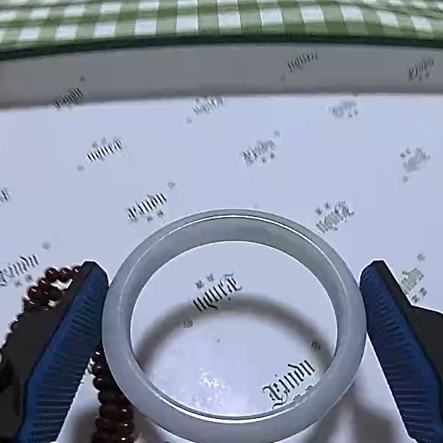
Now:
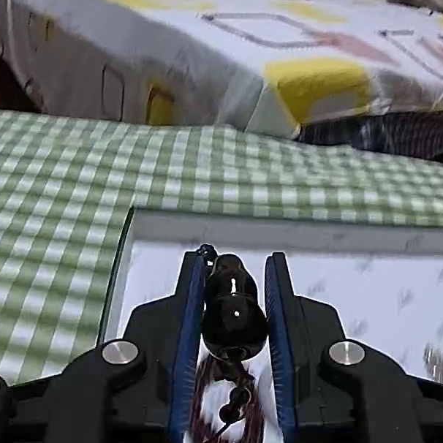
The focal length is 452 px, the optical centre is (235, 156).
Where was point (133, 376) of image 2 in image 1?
on the gripper
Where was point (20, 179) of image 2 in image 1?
out of view
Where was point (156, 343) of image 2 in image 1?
on the gripper
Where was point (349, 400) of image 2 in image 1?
on the gripper
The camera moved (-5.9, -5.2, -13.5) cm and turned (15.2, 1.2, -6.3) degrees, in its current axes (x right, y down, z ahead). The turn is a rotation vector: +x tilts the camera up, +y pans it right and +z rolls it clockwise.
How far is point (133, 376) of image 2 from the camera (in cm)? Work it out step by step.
In image 1: it moves with the camera, so can't triangulate
Depth by eye: about 7.0 cm
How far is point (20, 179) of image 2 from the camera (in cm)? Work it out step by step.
In image 1: out of view, so can't triangulate
Depth by eye: about 41.5 cm
